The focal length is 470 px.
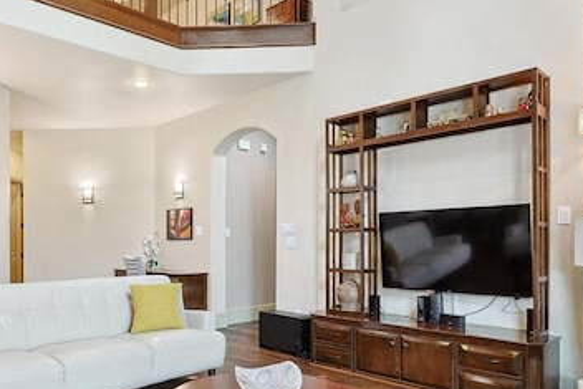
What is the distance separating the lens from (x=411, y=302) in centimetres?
440

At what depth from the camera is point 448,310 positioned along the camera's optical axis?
4.15 m

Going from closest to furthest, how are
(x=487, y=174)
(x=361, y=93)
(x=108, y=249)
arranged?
(x=487, y=174), (x=361, y=93), (x=108, y=249)

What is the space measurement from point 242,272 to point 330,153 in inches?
105

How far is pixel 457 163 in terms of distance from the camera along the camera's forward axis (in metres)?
4.25

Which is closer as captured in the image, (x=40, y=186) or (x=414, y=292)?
(x=414, y=292)

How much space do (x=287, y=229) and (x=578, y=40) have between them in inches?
115

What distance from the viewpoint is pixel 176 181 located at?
22.0ft

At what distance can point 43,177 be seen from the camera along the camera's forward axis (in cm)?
694

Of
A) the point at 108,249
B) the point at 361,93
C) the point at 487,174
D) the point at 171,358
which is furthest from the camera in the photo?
the point at 108,249

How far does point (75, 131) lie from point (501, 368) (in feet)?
21.1

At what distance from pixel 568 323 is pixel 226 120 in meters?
4.21

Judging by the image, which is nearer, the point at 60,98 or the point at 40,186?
the point at 60,98

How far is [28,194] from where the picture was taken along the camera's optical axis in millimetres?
6887

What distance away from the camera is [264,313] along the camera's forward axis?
4.90m

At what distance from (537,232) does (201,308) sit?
4.03 m

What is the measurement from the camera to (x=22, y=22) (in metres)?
3.68

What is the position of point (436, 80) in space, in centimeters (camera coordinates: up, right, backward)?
(94, 119, -437)

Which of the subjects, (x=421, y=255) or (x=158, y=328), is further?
(x=421, y=255)

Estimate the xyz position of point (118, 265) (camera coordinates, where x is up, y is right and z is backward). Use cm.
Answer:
(-110, -268, -690)

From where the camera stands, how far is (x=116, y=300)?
11.7 feet

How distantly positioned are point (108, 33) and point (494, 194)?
358 cm

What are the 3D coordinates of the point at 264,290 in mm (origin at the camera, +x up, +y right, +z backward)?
(-1478, -447, -7092)
